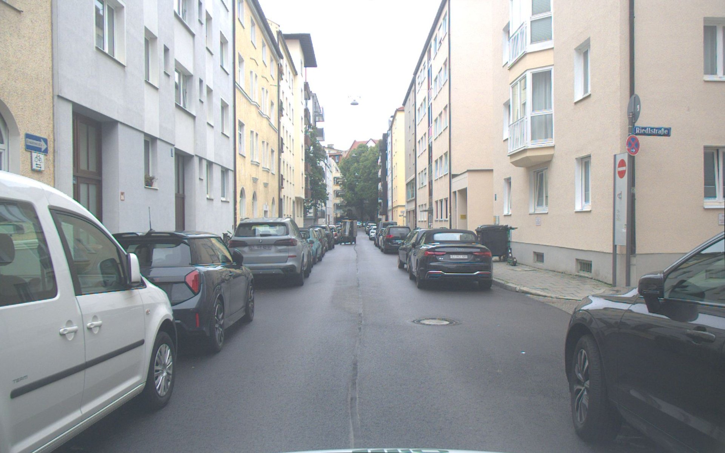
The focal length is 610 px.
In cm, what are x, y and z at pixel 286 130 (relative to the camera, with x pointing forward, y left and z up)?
(5156, 698, 745)

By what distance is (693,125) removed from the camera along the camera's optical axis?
13.8m

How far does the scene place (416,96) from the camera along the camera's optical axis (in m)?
56.8

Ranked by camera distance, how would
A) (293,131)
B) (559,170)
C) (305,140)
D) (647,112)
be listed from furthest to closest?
1. (305,140)
2. (293,131)
3. (559,170)
4. (647,112)

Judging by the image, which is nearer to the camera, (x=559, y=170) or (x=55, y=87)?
(x=55, y=87)

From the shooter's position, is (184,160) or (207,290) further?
(184,160)

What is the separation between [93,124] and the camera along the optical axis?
1434 cm

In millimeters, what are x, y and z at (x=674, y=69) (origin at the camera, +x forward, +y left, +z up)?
(13730, -6906, 3287)

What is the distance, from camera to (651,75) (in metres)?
13.6

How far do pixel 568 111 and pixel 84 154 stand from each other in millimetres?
12454

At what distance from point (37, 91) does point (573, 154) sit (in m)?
12.8

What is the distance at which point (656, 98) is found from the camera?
13670 millimetres

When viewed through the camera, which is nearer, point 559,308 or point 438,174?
point 559,308

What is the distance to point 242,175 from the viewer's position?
3138 cm

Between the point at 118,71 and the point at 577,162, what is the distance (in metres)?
11.9

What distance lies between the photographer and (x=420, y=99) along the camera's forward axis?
176ft

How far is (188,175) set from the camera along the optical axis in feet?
71.8

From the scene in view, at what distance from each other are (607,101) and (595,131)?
864mm

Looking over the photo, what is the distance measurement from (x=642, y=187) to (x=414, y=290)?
555 centimetres

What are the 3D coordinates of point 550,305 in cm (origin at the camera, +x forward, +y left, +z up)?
(1135, -339, -148)

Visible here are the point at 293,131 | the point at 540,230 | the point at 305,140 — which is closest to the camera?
the point at 540,230

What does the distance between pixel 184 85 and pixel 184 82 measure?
0.25 feet

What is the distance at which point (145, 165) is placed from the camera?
16.6 meters
